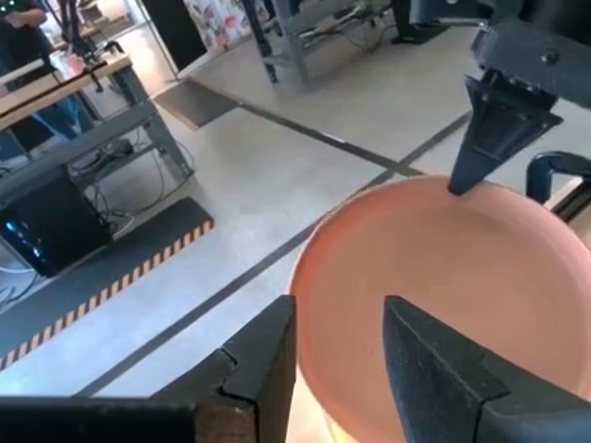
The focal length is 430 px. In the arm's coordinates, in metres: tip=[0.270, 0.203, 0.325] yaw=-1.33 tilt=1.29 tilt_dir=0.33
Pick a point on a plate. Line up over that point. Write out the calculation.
Plate: at (461, 303)
Spot straight below the gripper: below the image
Error right in the image ≈ 0.048 m
Error up in the image ≈ 0.116 m
Image right, in the arm's axes = (cos(yaw), sin(yaw)) = (cos(-1.33), sin(-1.33)) = (0.238, -0.971)
Image up, in the arm's axes = (-sin(yaw), cos(yaw)) = (0.971, 0.238)
Move = error right * image right + error up * image up = 0.048 * (0.238, -0.971) + 0.116 * (0.971, 0.238) = (0.124, -0.019) m
Target = tip + move = (0.270, 0.203) + (0.124, -0.019) = (0.394, 0.184) m
Length of the move = sqrt(0.124^2 + (-0.019)^2) = 0.125 m
Lined up already (within 0.02 m)? 0.125 >= 0.02, so no
